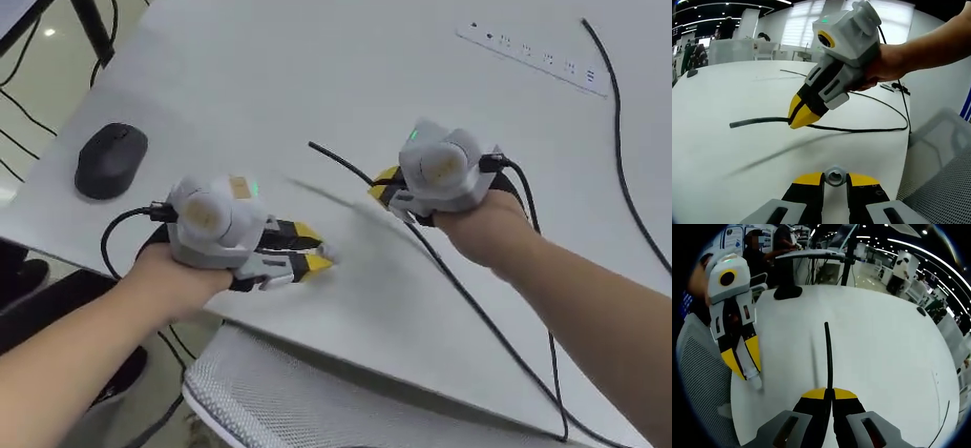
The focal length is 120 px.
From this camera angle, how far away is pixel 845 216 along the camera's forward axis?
0.109 meters

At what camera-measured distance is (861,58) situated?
135mm

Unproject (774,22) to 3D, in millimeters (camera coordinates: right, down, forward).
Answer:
(-2256, -4072, 4289)

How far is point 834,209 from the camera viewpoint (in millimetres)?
117

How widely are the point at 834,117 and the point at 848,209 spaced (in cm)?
23.8

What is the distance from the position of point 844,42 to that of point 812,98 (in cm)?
9.0

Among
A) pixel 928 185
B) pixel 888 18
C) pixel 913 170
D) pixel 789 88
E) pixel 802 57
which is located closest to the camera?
pixel 928 185

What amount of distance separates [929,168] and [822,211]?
0.249 m

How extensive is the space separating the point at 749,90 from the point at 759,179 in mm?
326

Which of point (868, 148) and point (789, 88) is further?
point (789, 88)

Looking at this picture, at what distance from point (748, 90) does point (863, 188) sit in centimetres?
42.9

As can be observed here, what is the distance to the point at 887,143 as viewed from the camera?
27.2cm

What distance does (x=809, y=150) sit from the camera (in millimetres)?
207

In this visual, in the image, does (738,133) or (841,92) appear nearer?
(841,92)

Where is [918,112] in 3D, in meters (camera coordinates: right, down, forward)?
(1.898, -0.023, 1.879)

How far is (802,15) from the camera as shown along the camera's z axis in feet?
10.807

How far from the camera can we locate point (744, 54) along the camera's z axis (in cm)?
89.5

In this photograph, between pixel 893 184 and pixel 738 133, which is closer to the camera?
pixel 893 184

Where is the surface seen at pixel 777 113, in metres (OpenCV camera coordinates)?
(-0.105, 0.003, 0.284)

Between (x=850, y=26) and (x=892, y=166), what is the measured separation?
0.820 ft

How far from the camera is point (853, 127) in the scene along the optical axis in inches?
12.16

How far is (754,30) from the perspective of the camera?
453.7cm

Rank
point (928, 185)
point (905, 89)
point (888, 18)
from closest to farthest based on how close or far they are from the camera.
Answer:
point (928, 185), point (905, 89), point (888, 18)
